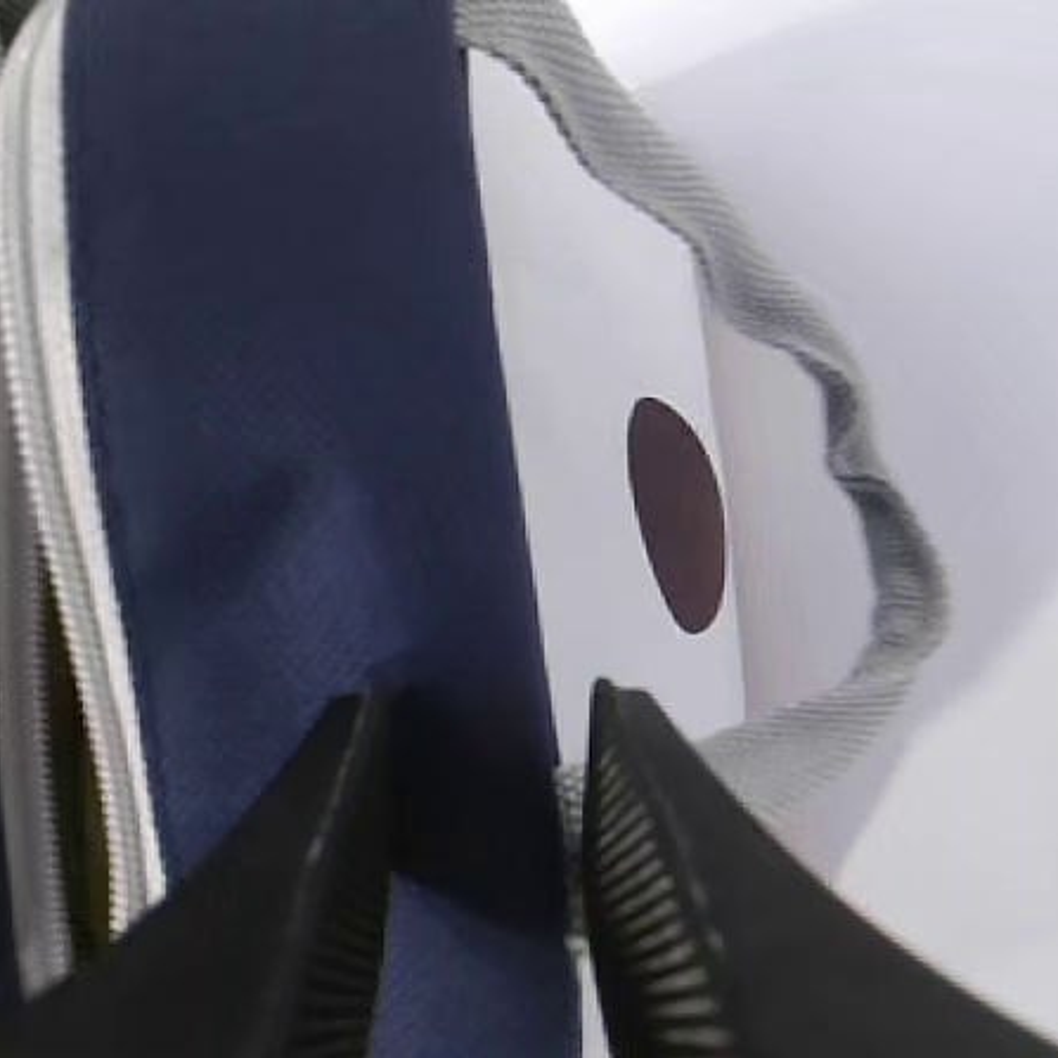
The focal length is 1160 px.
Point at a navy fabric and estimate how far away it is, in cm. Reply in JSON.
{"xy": [289, 344], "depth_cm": 12.1}
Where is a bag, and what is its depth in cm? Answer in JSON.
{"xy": [138, 626], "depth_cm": 12.1}
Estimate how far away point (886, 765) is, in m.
0.287
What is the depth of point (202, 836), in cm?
12.0
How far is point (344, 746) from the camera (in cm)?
10.2
